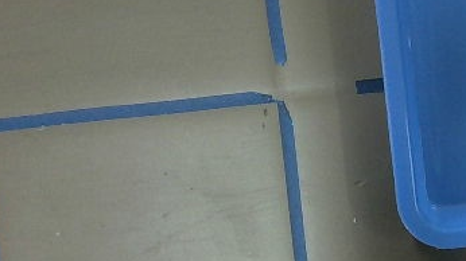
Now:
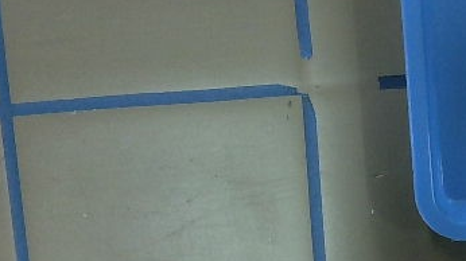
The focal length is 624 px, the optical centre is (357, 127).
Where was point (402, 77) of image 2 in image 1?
[379, 80]
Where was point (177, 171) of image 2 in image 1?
[150, 185]
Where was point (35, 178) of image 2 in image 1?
[5, 197]
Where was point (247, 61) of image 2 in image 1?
[219, 69]
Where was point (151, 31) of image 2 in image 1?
[118, 41]
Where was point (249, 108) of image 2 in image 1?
[223, 118]
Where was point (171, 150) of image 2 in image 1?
[144, 163]
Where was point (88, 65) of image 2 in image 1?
[54, 78]
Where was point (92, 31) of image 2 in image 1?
[56, 43]
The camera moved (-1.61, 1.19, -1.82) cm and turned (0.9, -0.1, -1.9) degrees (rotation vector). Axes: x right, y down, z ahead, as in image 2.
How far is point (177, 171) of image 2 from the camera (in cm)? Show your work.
Match in image 1: (150, 185)
Lens distortion: small
With the camera's turn undone = (150, 185) rotated by (-0.9, 0.1, 1.9) degrees = (149, 188)
Disparity in x = 149 - 177 = -28 px
Pixels from centre = 149 - 357 = -208 px
Depth = (focal length * move right - pixels from centre * move ahead) / disparity = (624 * (-1.61) - (-208) * (-1.82)) / (-28) = (-1004.64 - 378.56) / (-28) = -1383.2 / (-28) = 49.4 cm
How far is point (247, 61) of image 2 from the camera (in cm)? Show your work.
Match in image 1: (219, 69)
Lens distortion: small
With the camera's turn undone = (219, 69) rotated by (-0.9, 0.1, 1.9) degrees = (222, 74)
Disparity in x = 222 - 247 = -25 px
Pixels from centre = 222 - 357 = -135 px
Depth = (focal length * move right - pixels from centre * move ahead) / disparity = (624 * (-1.61) - (-135) * (-1.82)) / (-25) = (-1004.64 - 245.7) / (-25) = -1250.34 / (-25) = 50.0 cm
